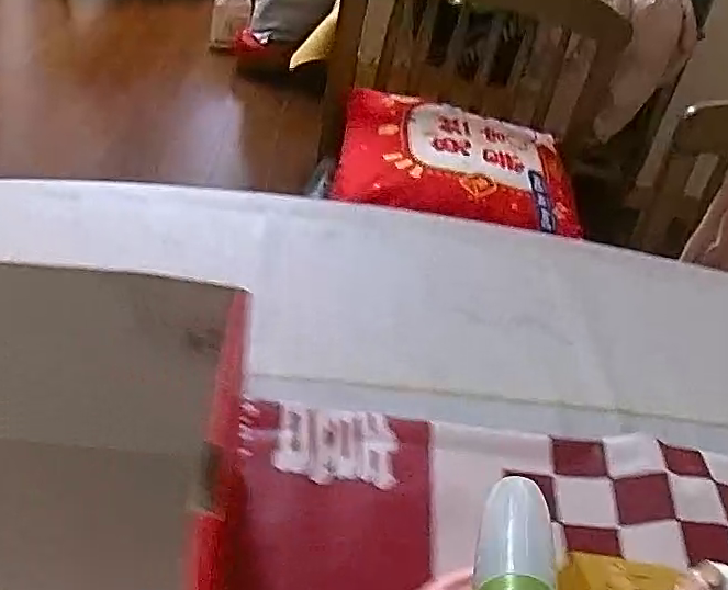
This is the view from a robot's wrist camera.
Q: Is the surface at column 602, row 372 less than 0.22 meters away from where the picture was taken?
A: no
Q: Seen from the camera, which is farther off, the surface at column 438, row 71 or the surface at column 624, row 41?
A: surface at column 438, row 71
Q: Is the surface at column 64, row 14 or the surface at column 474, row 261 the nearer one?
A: surface at column 474, row 261
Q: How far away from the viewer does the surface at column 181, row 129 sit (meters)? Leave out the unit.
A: 2.24
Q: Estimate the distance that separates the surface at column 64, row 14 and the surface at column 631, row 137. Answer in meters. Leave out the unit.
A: 2.08
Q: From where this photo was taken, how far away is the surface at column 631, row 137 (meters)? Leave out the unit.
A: 2.09
